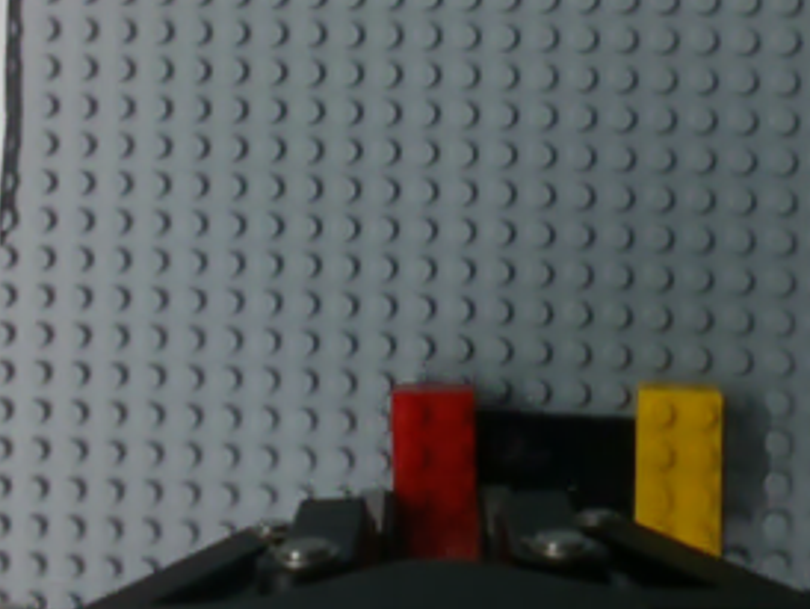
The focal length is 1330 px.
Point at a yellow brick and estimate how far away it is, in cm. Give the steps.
Location: (681, 409)
Edges: (637, 470), (719, 470)
Apparent span = 719 - 637 = 82 px
True span: about 1.5 cm
Depth = focal length * true span / apparent span = 1330 * 1.5 / 82 = 24.3 cm
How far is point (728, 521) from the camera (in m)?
0.266
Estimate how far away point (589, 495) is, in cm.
26.3
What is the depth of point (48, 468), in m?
0.279
